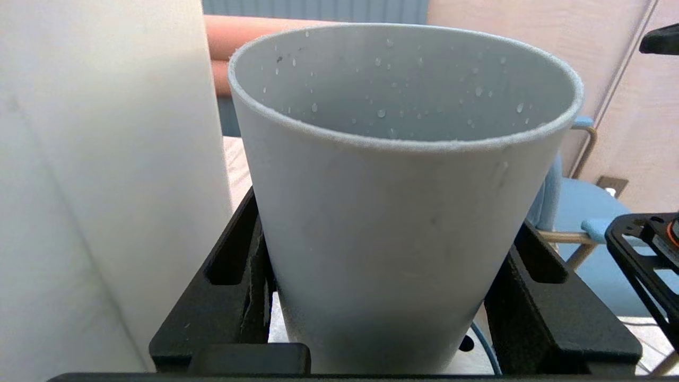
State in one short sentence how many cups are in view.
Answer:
There is one cup in view.
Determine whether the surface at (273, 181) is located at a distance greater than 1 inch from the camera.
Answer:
yes
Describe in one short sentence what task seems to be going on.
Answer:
A gripper seems to be picking up or moving a light grey cup.
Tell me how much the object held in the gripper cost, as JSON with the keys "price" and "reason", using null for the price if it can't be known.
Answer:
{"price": null, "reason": "The photo doesn't show what it cost."}
